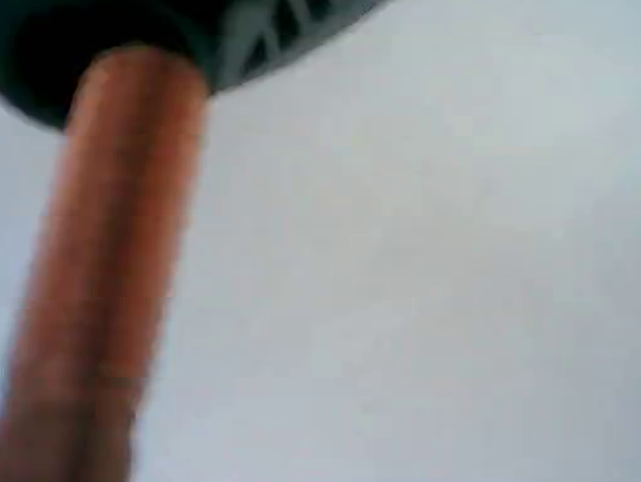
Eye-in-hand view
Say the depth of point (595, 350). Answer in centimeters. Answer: 20.3 cm
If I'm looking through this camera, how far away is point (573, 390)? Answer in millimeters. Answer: 195 mm
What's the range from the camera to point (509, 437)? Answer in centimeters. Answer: 18.8 cm
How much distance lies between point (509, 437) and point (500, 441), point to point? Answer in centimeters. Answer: 0.3 cm
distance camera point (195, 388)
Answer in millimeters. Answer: 215 mm
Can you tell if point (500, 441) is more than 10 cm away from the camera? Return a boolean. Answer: True
